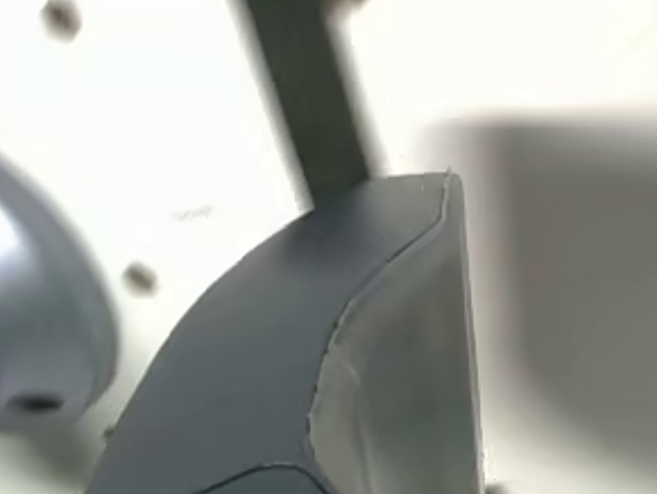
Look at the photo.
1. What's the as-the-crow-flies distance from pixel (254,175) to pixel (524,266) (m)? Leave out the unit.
0.06
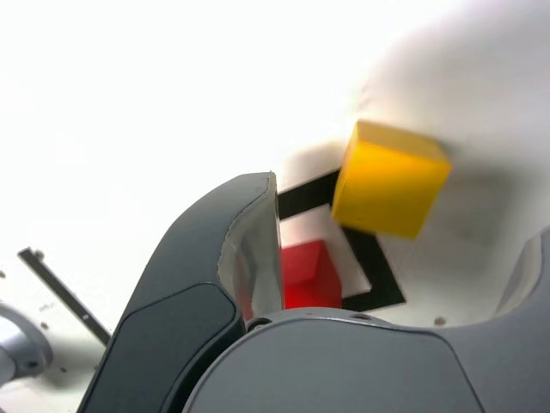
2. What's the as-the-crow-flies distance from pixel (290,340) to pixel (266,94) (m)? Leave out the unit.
0.15
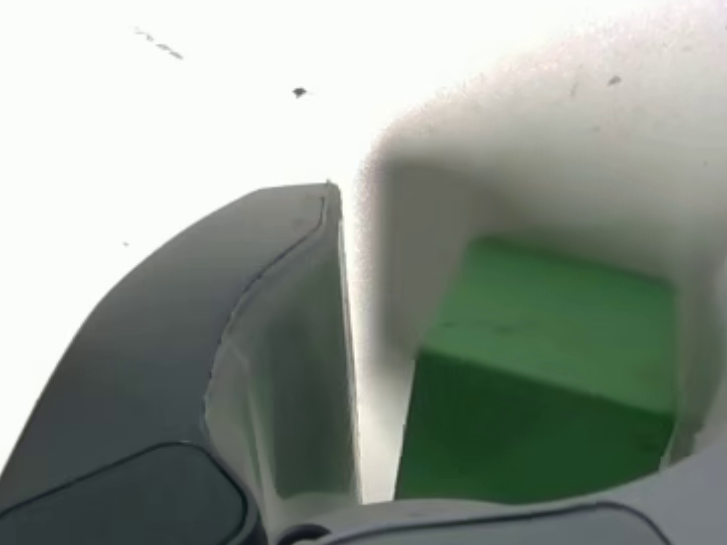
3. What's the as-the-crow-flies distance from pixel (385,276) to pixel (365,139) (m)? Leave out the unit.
0.03
